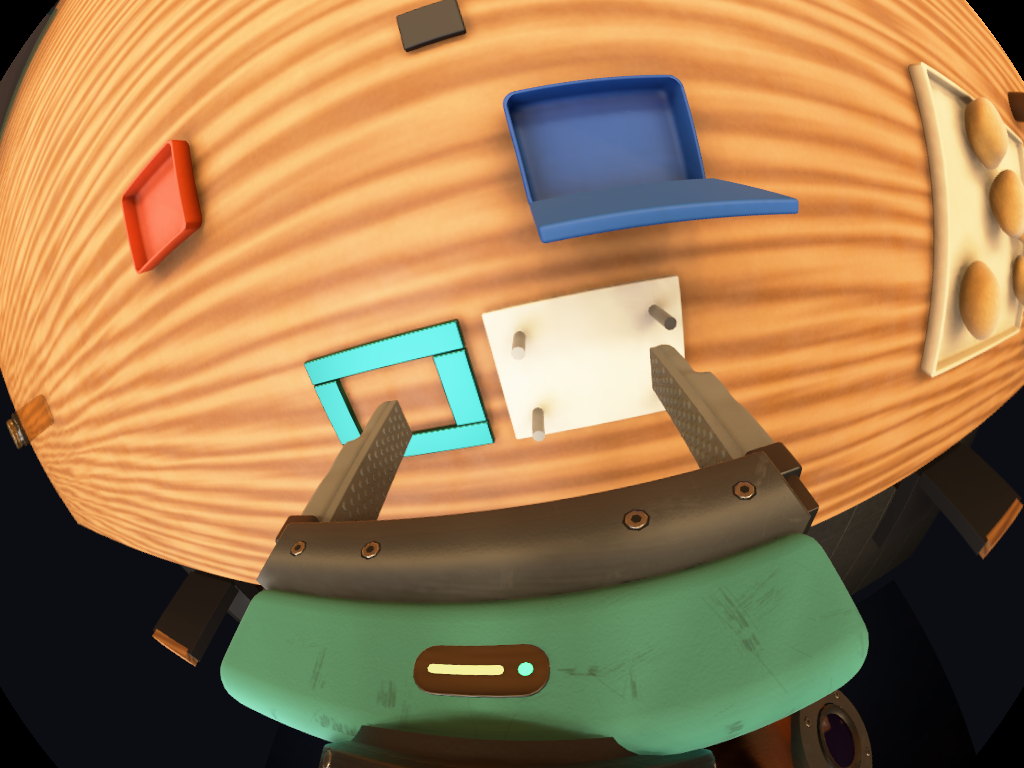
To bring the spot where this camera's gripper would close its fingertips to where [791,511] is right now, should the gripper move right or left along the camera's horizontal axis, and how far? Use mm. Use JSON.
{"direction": "right", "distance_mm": 42}

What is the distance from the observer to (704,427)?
0.09m

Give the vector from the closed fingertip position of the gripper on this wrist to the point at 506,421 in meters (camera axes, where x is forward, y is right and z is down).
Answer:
(0.172, -0.010, 0.030)

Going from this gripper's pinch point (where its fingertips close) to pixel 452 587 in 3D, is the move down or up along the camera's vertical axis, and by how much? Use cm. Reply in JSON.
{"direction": "down", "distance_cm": 2.9}

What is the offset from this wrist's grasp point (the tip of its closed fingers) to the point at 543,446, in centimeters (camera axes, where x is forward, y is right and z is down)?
(18.2, 2.5, 5.5)

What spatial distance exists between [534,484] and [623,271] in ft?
0.73

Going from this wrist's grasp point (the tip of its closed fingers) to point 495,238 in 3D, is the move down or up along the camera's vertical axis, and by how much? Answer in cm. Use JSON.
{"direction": "up", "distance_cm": 11.4}

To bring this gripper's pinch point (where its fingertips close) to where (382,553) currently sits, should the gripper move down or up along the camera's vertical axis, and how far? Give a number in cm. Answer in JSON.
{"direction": "down", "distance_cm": 2.8}

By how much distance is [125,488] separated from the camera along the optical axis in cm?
48.0

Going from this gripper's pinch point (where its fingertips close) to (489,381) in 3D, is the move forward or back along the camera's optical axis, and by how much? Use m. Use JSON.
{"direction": "forward", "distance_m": 0.155}

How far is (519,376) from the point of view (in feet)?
0.97

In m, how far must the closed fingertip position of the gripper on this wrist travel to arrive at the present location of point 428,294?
0.16

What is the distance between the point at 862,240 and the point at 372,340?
1.637 feet

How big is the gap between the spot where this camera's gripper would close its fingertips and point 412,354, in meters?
0.17

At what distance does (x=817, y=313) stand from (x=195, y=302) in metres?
0.66

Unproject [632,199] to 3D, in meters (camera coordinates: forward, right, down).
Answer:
(0.149, 0.057, -0.088)

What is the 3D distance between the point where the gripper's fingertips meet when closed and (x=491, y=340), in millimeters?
138

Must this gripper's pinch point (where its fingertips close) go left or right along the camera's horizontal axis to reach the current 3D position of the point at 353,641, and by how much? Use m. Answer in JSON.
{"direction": "left", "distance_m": 0.030}

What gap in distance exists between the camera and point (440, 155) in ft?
0.75

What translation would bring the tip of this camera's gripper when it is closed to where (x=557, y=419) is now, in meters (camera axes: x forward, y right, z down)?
(0.160, 0.035, 0.027)
